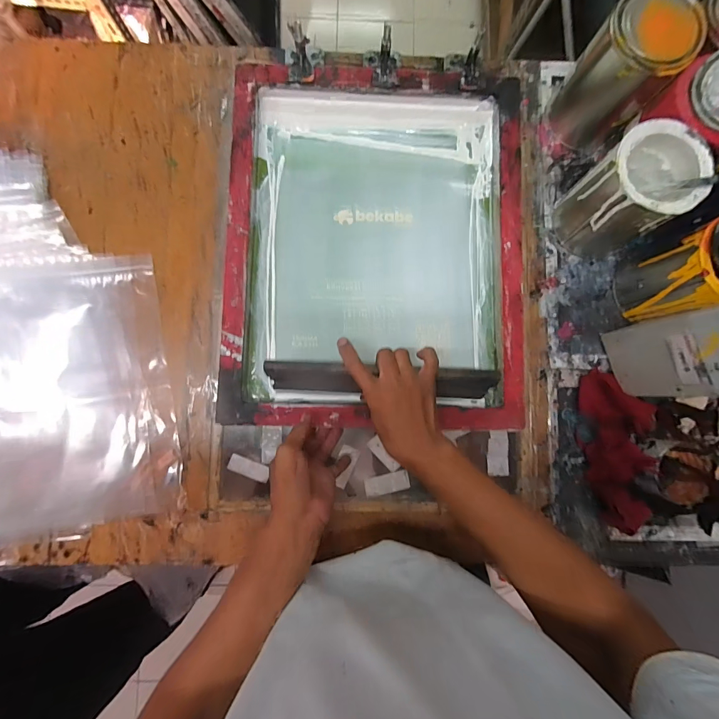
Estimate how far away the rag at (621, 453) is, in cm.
51.3
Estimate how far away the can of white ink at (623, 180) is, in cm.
48.5
